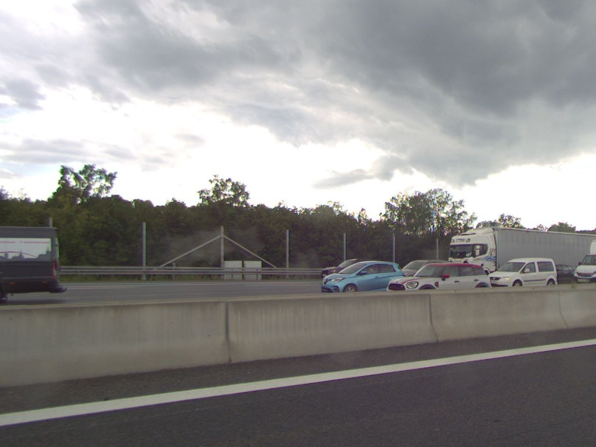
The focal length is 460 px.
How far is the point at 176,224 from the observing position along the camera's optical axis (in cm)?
6748

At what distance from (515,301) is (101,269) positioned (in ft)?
93.8

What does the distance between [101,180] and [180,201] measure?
37.9ft

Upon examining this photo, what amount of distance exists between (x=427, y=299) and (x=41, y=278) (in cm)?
1522

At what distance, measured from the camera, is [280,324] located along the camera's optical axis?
6.57 m

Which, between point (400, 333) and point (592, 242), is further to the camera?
point (592, 242)

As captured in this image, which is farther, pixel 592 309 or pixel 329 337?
pixel 592 309

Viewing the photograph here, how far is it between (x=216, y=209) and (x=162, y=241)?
27.7ft

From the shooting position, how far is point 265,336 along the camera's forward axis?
6.46 metres

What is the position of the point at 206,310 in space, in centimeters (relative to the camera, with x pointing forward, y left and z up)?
(625, 119, -111)

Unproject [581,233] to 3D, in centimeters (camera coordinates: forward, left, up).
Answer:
(3705, -2457, -75)

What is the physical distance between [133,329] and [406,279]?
464 inches

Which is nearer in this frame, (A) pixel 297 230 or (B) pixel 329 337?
(B) pixel 329 337

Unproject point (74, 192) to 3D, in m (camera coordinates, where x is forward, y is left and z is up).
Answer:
(68.02, 30.22, 4.01)

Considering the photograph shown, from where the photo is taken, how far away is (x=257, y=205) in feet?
252

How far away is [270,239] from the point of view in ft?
231

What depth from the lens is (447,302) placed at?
7863 mm

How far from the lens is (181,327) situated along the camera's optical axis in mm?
6108

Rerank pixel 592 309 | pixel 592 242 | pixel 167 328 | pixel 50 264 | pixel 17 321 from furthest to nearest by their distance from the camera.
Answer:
pixel 592 242
pixel 50 264
pixel 592 309
pixel 167 328
pixel 17 321

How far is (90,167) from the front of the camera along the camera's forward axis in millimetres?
71059

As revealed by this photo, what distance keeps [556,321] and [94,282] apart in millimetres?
23743

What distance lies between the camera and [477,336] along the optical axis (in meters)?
7.38

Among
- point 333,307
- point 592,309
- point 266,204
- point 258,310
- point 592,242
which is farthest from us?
point 266,204
